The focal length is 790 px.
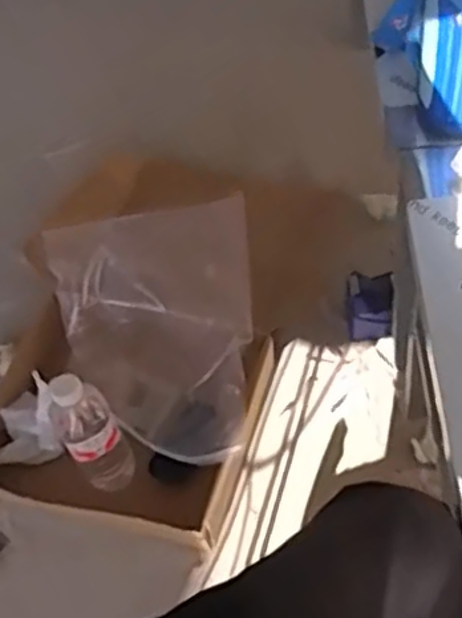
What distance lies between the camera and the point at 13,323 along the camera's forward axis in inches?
45.65

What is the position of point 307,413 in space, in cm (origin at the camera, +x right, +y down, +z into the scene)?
(10.5, 13.9, 107.3)

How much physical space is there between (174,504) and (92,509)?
0.10 m

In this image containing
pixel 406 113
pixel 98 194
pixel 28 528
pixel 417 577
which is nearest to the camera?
pixel 417 577

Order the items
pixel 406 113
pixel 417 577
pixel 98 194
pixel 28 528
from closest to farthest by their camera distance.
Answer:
1. pixel 417 577
2. pixel 406 113
3. pixel 28 528
4. pixel 98 194

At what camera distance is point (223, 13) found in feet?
6.56

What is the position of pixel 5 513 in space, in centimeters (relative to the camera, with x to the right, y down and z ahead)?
(-27.2, 24.7, 104.9)

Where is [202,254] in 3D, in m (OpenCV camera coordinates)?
(-0.038, -0.078, 1.114)

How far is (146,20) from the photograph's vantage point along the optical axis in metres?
2.12

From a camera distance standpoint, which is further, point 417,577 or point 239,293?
point 239,293

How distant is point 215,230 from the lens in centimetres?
110.8

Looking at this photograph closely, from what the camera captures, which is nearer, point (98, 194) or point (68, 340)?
point (68, 340)

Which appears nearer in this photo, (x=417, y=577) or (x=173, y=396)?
(x=417, y=577)

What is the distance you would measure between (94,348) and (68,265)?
120mm

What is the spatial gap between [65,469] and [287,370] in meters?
0.31

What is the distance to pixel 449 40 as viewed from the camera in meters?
0.62

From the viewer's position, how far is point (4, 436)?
107.0 centimetres

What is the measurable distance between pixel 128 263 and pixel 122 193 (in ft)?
0.76

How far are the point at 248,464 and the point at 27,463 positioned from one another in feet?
0.91

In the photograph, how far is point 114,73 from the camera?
7.199 ft

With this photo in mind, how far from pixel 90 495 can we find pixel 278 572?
57.9cm

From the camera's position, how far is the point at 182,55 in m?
2.06

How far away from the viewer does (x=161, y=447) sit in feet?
3.36
